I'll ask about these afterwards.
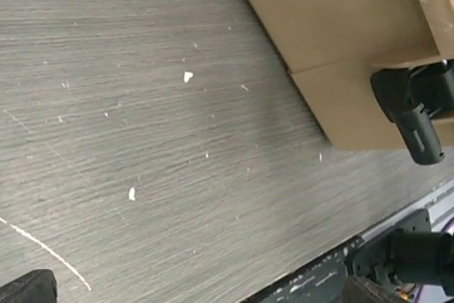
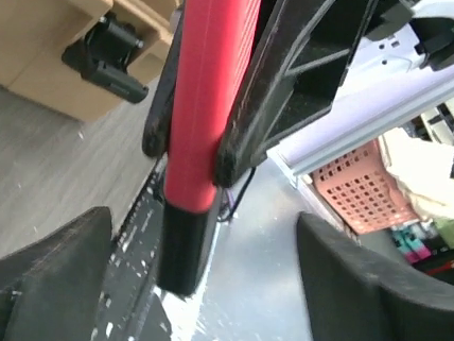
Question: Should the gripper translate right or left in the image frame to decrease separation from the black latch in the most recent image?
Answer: left

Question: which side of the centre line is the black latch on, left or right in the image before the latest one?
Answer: right

